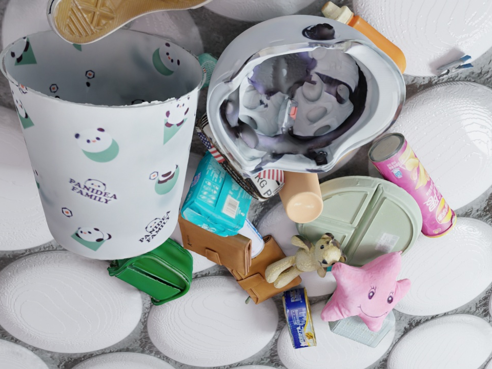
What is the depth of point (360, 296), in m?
0.823
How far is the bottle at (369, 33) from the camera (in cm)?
68.6
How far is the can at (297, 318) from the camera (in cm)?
96.8
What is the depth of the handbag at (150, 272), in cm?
85.2
